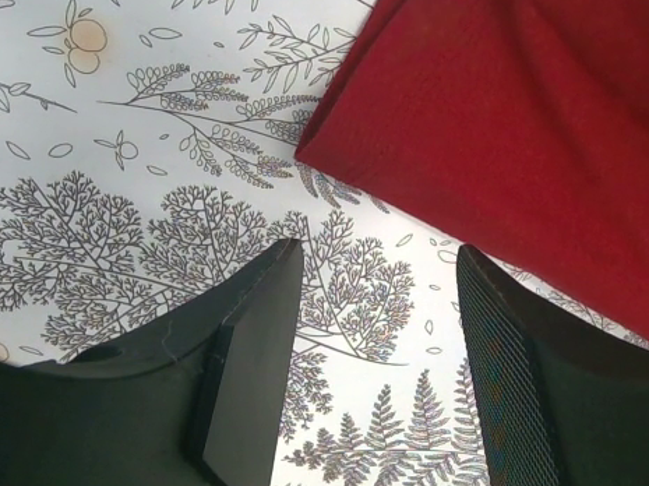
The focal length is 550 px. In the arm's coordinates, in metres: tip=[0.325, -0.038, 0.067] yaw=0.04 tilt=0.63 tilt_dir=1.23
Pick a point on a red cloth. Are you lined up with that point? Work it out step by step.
Red cloth: pixel (588, 78)
Going straight down, the gripper lands at: (338, 196)
Error right in the image ≈ 0.086 m
Error up in the image ≈ 0.042 m
Image right, in the arm's axes = (cos(yaw), sin(yaw)) = (cos(0.04), sin(0.04)) = (0.999, 0.040)
Image up, in the arm's axes = (-sin(yaw), cos(yaw)) = (-0.040, 0.999)
Move = error right · image right + error up · image up = 0.086 · (0.999, 0.040) + 0.042 · (-0.040, 0.999) = (0.084, 0.045) m
Target = tip + move = (0.325, -0.038) + (0.084, 0.045) = (0.409, 0.007) m
Distance to move = √(0.084² + 0.045²) = 0.095 m
Lined up (within 0.02 m)? 0.095 ≥ 0.02, so no
